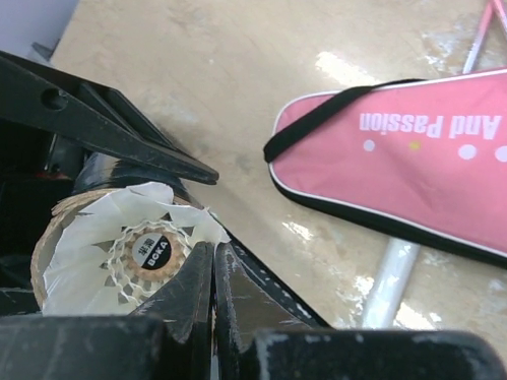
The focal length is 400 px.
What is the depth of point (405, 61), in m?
0.367
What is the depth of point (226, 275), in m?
0.106
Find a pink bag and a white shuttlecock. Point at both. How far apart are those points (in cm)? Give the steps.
Pink bag: pixel (420, 162), depth: about 32.6 cm
White shuttlecock: pixel (124, 245), depth: about 14.7 cm
Offset across the image: about 20.6 cm
Depth offset = 32.6 - 14.7 = 17.9 cm
Straight-line distance = sqrt(offset across the image^2 + depth offset^2) = sqrt(20.6^2 + 17.9^2) = 27.3 cm
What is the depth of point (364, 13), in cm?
38.9
